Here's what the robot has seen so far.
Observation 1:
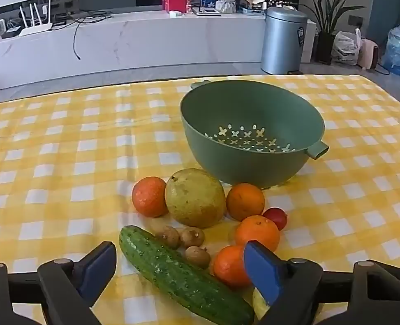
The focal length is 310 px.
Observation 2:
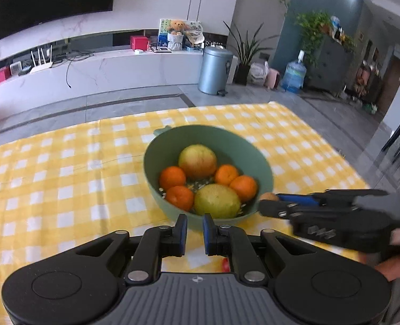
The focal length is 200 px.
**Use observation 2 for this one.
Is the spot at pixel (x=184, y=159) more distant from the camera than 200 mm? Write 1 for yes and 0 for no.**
1

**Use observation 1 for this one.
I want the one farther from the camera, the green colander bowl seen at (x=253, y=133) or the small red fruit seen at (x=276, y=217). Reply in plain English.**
It would be the green colander bowl.

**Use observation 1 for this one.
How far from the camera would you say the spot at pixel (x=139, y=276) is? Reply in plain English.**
Close to 291 mm.

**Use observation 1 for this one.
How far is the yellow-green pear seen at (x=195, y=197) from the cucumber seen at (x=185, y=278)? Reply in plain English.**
Best guess: 86 mm.

